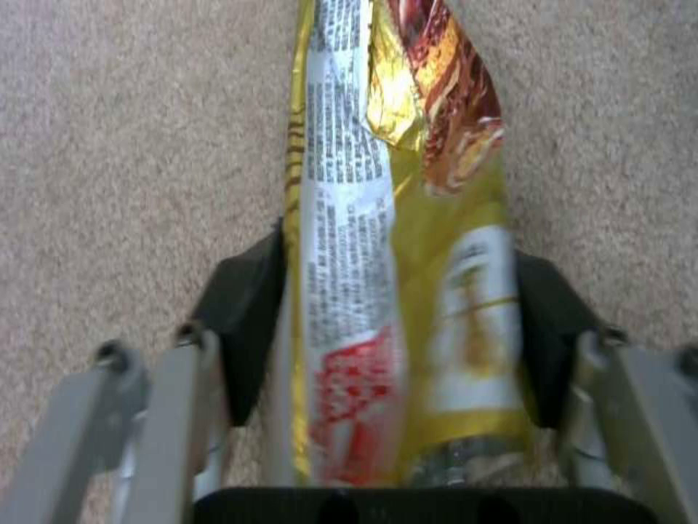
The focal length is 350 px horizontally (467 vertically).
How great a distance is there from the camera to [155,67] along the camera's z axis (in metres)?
0.148

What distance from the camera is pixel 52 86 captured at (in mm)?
142

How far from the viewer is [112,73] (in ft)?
0.475

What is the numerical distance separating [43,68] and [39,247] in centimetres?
5.5

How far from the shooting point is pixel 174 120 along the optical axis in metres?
0.147

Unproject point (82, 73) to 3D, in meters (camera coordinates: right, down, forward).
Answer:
(-0.110, -0.059, 0.143)

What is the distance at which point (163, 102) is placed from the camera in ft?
0.483

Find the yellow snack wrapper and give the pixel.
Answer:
[406,276]

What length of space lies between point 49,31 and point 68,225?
0.192 ft

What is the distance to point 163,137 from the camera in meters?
0.146

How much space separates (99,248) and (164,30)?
0.243ft

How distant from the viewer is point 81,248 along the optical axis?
0.138 metres

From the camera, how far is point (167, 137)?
146 millimetres

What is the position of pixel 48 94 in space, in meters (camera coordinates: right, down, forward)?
(-0.122, -0.052, 0.142)
